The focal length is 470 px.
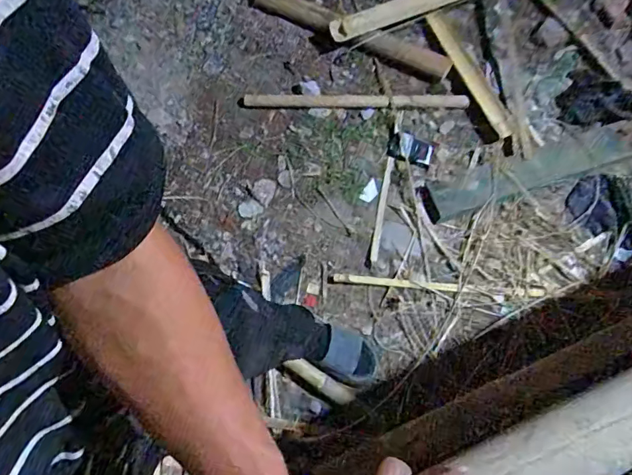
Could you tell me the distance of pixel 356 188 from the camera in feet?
4.449

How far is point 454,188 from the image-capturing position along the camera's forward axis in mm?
1347

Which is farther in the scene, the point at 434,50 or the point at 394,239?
the point at 434,50

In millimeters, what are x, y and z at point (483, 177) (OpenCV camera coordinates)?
(485, -173, 1349)

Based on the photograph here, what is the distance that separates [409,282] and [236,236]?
1.620 ft

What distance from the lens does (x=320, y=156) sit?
1.383m

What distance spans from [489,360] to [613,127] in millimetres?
841

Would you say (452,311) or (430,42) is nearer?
(452,311)

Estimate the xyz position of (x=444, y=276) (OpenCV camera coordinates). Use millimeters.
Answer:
(349, 107, 1265)

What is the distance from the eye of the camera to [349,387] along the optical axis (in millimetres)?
1175

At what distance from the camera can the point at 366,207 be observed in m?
1.340

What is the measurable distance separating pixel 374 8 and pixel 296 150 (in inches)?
20.46

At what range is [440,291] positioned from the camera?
4.110 ft

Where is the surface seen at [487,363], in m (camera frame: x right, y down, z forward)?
(0.445, 0.326, 1.207)

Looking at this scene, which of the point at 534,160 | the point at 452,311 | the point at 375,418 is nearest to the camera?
the point at 375,418

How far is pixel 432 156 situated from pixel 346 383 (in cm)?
70.6

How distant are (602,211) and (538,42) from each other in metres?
0.648

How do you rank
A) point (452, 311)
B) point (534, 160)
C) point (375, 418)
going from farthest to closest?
point (534, 160) > point (452, 311) > point (375, 418)

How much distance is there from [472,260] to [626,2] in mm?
1150

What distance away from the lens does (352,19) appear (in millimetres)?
1407

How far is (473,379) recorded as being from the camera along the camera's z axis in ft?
3.915

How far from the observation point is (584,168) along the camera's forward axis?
1.370 meters

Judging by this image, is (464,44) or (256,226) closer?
(256,226)
